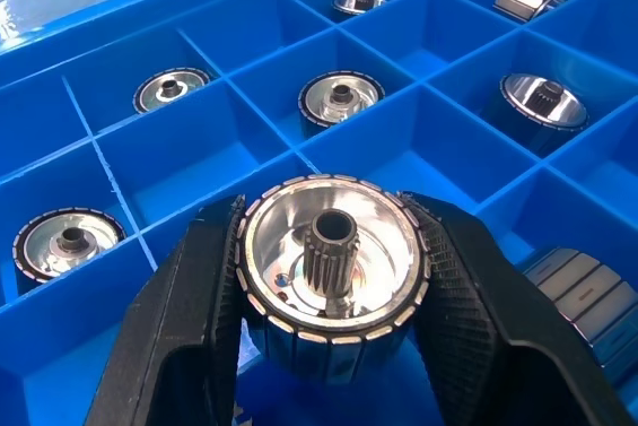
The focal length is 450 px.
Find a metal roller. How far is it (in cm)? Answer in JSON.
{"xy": [328, 276], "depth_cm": 7.4}
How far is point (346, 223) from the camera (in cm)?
7.6
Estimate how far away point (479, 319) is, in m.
0.06
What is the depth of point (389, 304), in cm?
7.4
